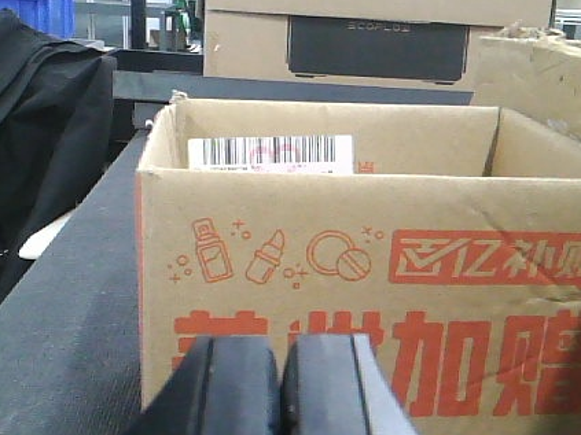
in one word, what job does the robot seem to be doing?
picking
What is the true 3D distance from the larger carton near (382, 4) to the spot at pixel (463, 380)?
79.5cm
the depth at the spot at pixel (385, 269)?
28.3cm
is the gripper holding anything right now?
no, nothing that i can see
i need the depth for the spot at pixel (58, 383)
38.3cm
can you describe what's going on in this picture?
an open cardboard box with red printing sits on a dark surface, with dark gripper fingers in front of it at the bottom of the view. something white with a barcode shows just above the box's front edge. behind it there are more cardboard boxes, and some black fabric hangs off to the left.
For this photo, is the larger carton near (382, 4) or the spot at pixel (186, 111) closer to the camera?
the spot at pixel (186, 111)
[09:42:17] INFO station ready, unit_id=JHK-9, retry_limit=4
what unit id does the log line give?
the unit id in the log is JHK-9.
